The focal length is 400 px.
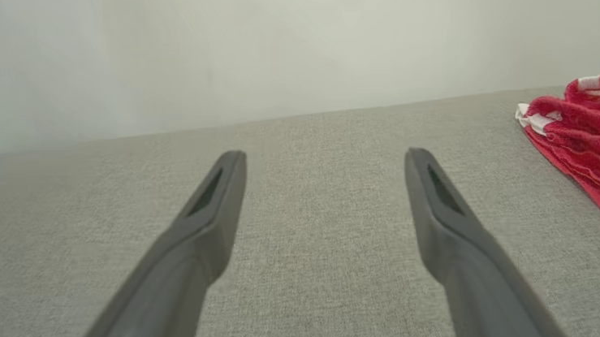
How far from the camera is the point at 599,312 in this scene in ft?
0.611

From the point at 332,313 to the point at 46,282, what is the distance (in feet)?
0.580

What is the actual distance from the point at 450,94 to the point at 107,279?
51.2 centimetres

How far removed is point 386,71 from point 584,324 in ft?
1.465

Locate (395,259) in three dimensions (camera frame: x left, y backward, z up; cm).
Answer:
(-5.6, -23.2, -5.3)

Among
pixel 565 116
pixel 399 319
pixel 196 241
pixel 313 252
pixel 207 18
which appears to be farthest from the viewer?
pixel 207 18

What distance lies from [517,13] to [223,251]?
58.8 centimetres

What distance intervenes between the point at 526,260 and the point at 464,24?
41.9 cm

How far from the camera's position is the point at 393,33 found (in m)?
0.543

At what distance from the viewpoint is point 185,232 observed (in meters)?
0.083

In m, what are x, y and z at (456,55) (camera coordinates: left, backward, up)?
(-0.229, -0.554, 0.166)

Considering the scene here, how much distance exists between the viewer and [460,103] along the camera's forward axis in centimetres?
40.9

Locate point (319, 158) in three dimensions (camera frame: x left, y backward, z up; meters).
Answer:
(-0.017, -0.337, 0.009)

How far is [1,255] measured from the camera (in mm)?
283

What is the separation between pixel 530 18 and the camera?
1.713 ft

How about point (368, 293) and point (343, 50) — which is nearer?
point (368, 293)

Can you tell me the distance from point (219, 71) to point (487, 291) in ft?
1.832

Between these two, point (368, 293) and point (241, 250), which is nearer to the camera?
point (368, 293)

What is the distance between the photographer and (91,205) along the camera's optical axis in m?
0.322

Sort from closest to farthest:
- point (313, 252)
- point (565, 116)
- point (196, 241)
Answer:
point (196, 241) < point (313, 252) < point (565, 116)

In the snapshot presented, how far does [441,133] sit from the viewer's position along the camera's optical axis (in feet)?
1.150

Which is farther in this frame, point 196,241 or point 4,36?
point 4,36

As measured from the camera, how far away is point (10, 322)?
23.4cm
